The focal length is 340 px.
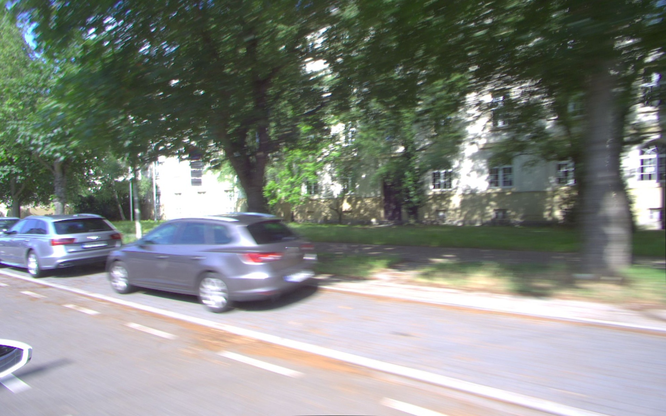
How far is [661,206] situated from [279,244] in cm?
2354

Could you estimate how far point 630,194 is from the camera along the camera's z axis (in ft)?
52.3

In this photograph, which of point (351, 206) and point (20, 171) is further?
point (351, 206)

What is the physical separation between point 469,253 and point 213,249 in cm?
722

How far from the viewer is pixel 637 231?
1599cm

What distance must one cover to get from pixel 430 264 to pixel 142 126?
741cm

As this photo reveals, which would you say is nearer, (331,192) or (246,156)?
(246,156)

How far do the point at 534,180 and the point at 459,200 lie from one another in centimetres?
481

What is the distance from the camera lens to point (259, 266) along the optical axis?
4.92m

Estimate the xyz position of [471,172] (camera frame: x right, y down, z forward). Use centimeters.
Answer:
(983, -290, 2422)

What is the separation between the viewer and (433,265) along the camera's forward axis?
802cm

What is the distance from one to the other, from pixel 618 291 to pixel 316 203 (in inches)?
1055

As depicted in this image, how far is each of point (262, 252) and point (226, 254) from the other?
596 mm

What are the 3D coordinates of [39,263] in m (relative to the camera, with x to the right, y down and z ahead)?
(-6.99, 1.13, 8.11)

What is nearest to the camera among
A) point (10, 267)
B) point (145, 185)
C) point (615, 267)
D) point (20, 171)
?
point (615, 267)

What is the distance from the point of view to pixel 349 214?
2972 cm

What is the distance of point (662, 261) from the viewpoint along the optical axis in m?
7.85

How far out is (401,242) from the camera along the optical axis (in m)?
12.1

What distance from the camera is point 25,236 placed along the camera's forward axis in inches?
335

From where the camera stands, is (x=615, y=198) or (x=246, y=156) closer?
(x=615, y=198)

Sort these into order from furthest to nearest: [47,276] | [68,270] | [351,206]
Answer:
1. [351,206]
2. [68,270]
3. [47,276]

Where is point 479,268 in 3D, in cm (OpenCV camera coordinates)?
(296, 106, 689)

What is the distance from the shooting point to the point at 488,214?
23.6m
